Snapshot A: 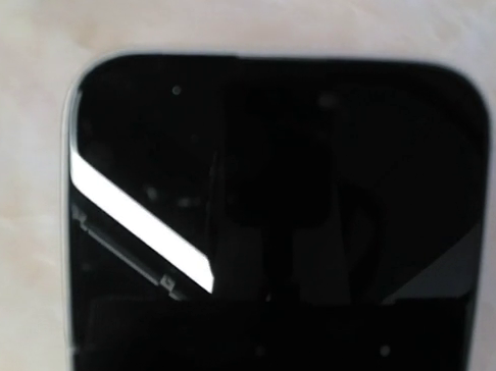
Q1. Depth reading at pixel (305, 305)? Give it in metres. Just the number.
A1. 0.083

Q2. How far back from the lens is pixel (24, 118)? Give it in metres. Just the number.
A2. 0.161

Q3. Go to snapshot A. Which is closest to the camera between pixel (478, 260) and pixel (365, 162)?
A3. pixel (365, 162)

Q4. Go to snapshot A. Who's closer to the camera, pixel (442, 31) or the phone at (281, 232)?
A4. phone at (281, 232)

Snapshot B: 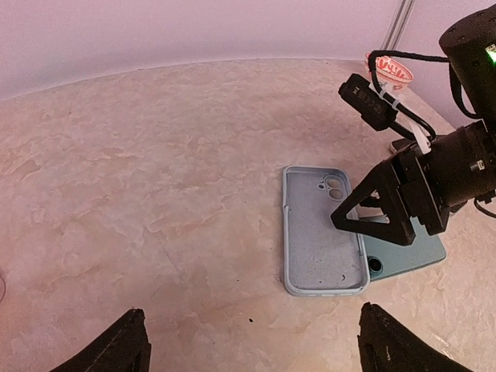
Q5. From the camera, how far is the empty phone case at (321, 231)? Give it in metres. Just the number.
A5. 0.276

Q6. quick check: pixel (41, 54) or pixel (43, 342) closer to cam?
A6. pixel (43, 342)

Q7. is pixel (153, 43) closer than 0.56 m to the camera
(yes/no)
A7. Yes

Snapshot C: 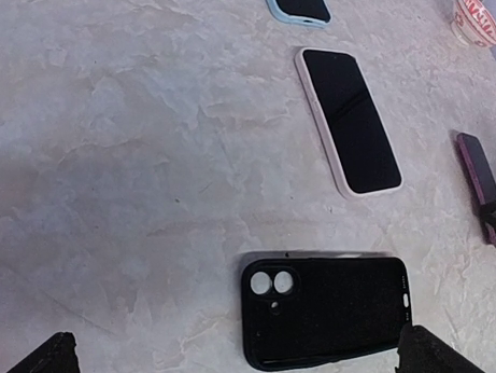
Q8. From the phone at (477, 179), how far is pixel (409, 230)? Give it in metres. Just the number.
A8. 0.146

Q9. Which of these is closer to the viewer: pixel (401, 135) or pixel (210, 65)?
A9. pixel (210, 65)

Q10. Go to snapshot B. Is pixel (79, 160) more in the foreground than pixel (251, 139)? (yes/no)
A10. Yes

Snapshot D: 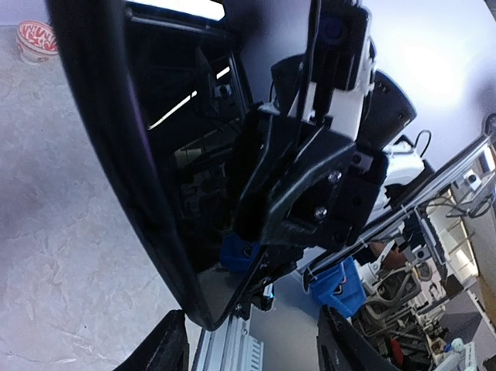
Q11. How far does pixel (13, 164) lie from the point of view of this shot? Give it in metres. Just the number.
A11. 0.268

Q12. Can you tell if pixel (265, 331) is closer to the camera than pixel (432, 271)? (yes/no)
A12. Yes

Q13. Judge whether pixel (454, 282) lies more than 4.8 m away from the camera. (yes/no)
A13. No

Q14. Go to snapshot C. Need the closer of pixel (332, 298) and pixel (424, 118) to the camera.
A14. pixel (332, 298)

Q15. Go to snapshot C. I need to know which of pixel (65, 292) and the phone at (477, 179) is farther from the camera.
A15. phone at (477, 179)

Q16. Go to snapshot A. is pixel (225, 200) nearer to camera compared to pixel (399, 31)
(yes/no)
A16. Yes

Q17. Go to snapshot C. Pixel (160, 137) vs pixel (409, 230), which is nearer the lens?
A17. pixel (160, 137)

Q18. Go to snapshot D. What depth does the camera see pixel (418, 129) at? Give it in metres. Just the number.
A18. 0.585

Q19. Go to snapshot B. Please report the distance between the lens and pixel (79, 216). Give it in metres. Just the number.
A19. 0.241

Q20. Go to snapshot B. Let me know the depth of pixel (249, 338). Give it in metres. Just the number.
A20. 0.198

